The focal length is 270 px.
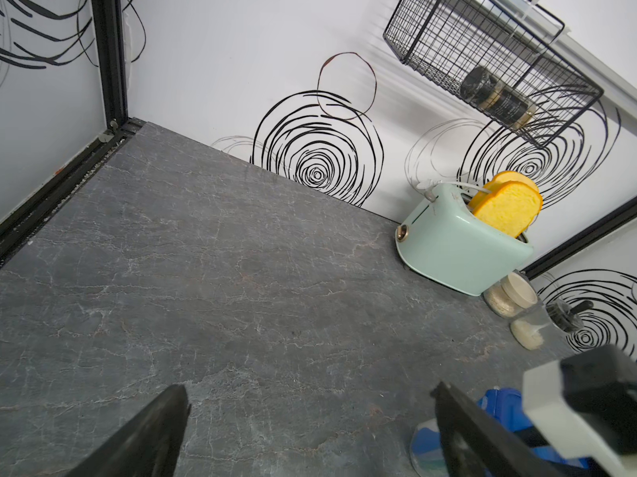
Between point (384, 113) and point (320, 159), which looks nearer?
point (384, 113)

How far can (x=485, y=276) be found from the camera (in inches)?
22.81

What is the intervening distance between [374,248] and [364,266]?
0.070 meters

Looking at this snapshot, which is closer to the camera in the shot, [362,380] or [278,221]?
[362,380]

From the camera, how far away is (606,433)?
4.72 inches

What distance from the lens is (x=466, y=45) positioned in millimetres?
465

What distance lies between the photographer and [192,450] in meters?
0.260

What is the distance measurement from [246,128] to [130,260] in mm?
359

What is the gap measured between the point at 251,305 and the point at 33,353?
9.02 inches

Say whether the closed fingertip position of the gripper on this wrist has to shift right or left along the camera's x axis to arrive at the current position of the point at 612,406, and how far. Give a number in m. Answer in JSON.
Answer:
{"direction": "right", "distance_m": 0.131}

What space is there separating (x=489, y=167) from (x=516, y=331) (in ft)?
1.188

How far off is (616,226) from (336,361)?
849 mm

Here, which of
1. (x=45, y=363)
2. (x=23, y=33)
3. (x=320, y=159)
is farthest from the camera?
(x=320, y=159)

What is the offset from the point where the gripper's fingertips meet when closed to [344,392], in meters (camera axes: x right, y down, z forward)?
(0.039, 0.148, 0.274)

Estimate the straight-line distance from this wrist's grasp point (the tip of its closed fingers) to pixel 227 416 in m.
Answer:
0.258

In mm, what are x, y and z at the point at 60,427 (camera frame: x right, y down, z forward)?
(-234, 161, 230)

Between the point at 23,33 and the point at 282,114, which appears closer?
the point at 23,33

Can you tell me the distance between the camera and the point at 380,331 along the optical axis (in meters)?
0.463

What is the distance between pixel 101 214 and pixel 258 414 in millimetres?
334

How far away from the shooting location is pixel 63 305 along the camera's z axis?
28.5 cm

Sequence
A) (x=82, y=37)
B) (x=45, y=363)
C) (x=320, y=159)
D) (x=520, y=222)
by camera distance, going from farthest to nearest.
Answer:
(x=320, y=159) > (x=520, y=222) > (x=82, y=37) > (x=45, y=363)

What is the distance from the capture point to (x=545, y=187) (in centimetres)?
69.4

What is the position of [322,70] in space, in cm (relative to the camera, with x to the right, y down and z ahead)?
(0.6, -30.3, 51.9)

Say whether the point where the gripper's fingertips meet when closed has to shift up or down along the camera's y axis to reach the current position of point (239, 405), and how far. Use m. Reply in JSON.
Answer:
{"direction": "down", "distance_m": 0.129}

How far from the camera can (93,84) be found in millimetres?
461

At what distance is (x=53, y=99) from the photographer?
384mm

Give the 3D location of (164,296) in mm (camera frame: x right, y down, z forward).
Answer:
(-202, 71, 339)
